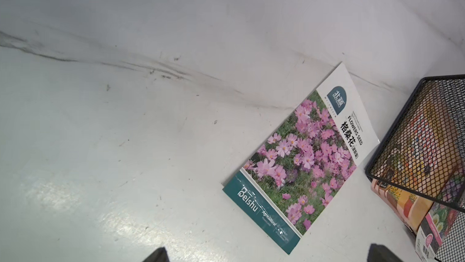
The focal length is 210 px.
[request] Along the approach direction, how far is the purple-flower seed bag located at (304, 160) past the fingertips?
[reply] It's 12.8 centimeters.
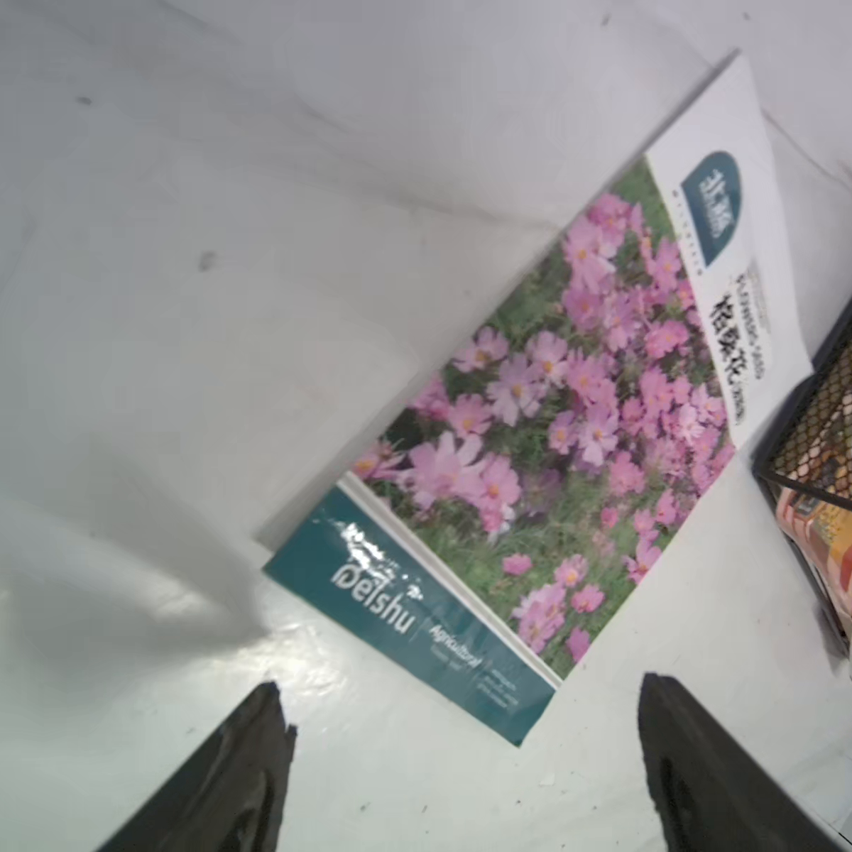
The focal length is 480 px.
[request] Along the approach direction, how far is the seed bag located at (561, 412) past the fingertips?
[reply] It's 5.7 centimeters.
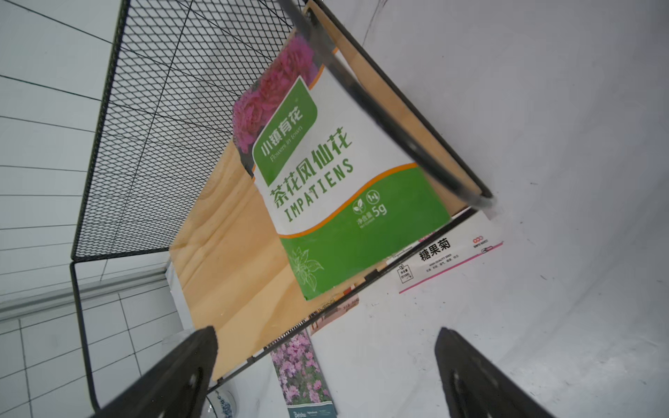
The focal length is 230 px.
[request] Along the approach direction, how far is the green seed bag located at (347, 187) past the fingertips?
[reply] It's 6.6 centimeters.
